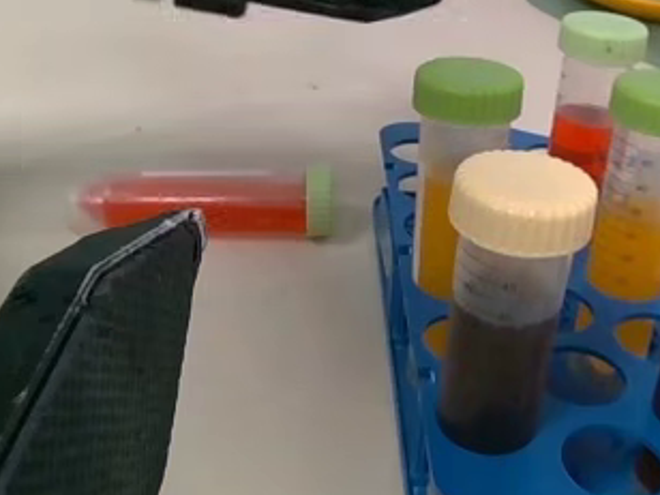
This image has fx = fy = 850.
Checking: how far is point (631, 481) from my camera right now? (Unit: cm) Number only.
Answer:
23.0
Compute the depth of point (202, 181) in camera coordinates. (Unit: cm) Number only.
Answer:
37.9
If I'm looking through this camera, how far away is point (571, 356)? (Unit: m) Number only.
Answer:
0.263
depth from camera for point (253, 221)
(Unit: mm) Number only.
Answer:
382
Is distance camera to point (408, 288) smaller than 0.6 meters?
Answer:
yes
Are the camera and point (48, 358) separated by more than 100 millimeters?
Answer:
no
